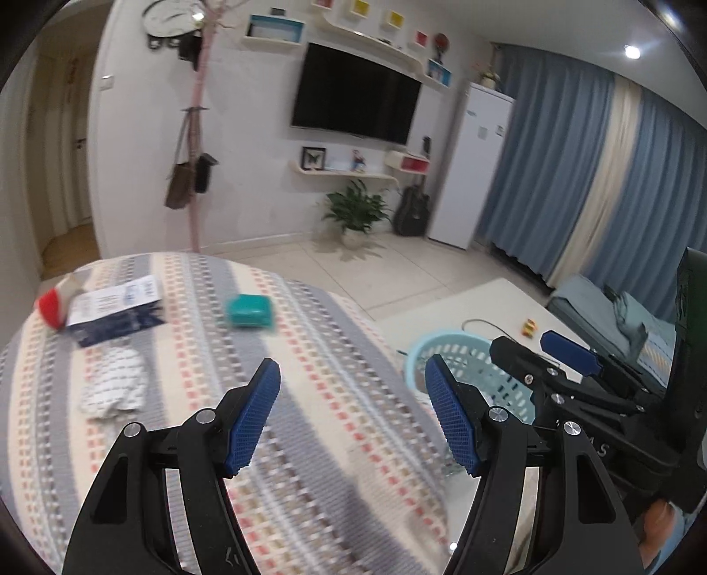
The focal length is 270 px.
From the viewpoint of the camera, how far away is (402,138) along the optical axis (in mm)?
2009

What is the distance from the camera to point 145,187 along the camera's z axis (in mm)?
1187

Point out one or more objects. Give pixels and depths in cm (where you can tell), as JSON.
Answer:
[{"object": "teal packet", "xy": [249, 310], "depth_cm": 28.2}, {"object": "crumpled white wrapper", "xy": [115, 387]}, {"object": "striped cloth-covered table", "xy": [309, 354], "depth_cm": 28.4}]

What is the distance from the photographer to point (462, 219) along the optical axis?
2.467 metres

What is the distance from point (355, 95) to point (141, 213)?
1.643 meters

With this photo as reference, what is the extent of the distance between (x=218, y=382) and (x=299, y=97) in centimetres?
176.5

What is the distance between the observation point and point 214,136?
1.287 meters

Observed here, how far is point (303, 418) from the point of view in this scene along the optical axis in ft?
0.731

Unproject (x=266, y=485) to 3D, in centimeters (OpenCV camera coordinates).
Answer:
(-6.8, 15.0, 16.5)

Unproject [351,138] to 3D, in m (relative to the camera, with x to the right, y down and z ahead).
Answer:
(-0.021, -1.180, 1.837)

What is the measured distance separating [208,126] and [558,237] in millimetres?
2948

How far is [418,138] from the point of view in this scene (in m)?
2.173

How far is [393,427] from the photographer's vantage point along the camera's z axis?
0.231m

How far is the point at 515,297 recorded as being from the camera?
122.8 centimetres

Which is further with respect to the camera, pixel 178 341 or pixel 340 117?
pixel 340 117

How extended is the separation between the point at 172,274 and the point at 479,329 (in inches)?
38.72

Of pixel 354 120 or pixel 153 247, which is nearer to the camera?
pixel 153 247

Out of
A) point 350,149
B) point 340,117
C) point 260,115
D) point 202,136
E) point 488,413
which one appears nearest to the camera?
point 488,413
